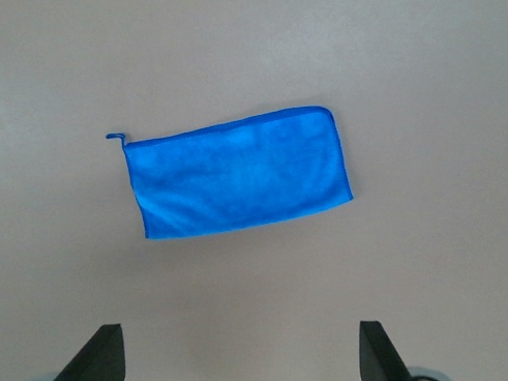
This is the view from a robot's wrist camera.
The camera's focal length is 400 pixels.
remaining stroke from the jaw tips to the cloth at pixel 269,167 (cm): 40.2
Wrist image vertical direction from the gripper axis for the cloth at pixel 269,167: up
the cloth at pixel 269,167 lateral offset from jaws (cm): right by 1.6
